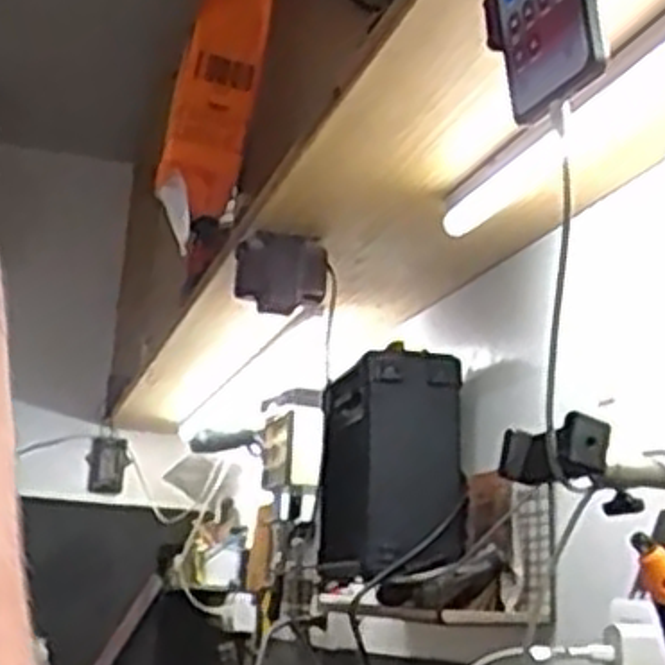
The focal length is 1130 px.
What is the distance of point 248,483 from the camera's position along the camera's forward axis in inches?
99.33

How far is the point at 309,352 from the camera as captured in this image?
5.770 feet

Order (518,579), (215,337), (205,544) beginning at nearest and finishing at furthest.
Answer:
(518,579) < (215,337) < (205,544)

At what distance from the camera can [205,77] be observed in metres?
1.293

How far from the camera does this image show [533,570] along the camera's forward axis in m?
1.138

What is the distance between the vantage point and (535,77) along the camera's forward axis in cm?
57.4

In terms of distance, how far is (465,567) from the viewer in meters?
1.191

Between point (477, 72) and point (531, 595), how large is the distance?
1.755ft

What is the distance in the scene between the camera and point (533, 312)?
129.2cm

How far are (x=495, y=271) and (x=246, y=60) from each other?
1.323 ft

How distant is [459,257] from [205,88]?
39.1 cm

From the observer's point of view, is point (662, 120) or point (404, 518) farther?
point (404, 518)

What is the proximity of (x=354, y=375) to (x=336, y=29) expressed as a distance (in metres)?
0.435

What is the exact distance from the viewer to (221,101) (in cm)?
127.3

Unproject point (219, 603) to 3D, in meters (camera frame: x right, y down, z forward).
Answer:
(-0.235, 0.563, 2.372)

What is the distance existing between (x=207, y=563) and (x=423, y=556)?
1201 mm

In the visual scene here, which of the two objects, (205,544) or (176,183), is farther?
(205,544)

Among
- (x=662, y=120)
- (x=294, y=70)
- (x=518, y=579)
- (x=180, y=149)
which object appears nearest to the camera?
(x=662, y=120)

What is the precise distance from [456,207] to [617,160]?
0.530 feet

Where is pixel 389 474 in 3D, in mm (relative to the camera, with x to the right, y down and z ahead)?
(66, 162, 1302)

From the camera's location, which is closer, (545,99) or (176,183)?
(545,99)

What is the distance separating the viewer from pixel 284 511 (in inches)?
82.10

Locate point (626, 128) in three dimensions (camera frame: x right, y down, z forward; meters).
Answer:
(0.280, -0.195, 1.077)
